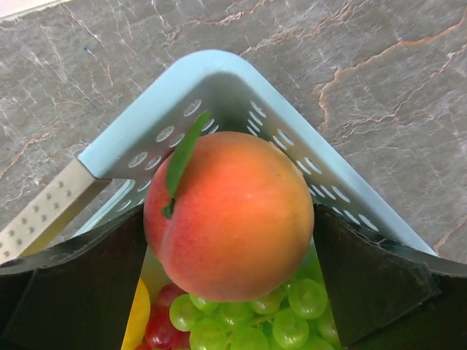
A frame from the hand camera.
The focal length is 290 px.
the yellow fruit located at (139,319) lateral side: left
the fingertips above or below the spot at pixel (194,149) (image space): below
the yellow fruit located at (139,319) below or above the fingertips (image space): below
